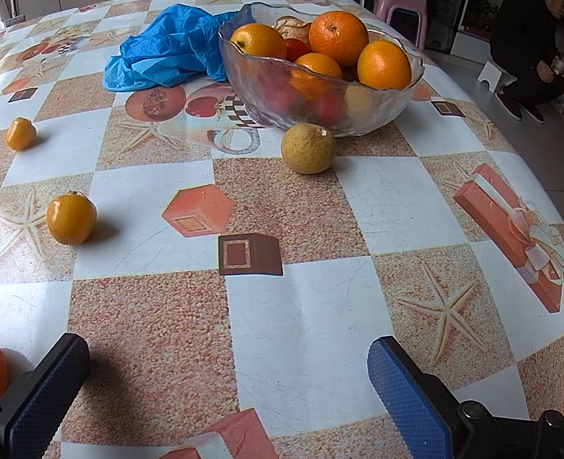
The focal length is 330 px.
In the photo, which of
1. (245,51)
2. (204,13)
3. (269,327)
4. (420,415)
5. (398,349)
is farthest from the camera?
(204,13)

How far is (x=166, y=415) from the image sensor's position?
0.10m

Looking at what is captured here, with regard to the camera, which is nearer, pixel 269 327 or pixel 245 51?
pixel 269 327

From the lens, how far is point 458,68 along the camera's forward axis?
183.4 cm

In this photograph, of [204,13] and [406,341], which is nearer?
[406,341]

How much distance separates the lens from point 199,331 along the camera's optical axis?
0.12 metres

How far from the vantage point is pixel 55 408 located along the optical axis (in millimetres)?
69

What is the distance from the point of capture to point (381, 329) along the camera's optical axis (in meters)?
0.13

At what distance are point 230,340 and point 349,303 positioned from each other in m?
0.05

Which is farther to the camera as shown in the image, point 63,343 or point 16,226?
point 16,226

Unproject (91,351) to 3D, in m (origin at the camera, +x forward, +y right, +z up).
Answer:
(0.104, -0.070, -0.046)

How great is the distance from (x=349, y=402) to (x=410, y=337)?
0.04 metres

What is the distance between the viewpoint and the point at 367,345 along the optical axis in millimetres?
123

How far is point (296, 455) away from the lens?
95 millimetres

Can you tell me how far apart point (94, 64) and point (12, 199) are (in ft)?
0.56

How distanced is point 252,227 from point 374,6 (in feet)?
5.34

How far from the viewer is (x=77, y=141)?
0.574ft

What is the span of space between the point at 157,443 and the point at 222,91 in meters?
0.22

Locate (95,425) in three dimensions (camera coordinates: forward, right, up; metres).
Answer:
(0.088, -0.062, -0.068)

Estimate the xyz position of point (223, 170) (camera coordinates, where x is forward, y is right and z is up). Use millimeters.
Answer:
(170, -30, 31)

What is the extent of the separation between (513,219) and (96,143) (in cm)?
26.3

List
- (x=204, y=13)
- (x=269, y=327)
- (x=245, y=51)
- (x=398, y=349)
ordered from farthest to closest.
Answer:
(x=204, y=13)
(x=245, y=51)
(x=269, y=327)
(x=398, y=349)

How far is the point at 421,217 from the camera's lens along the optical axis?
169 millimetres
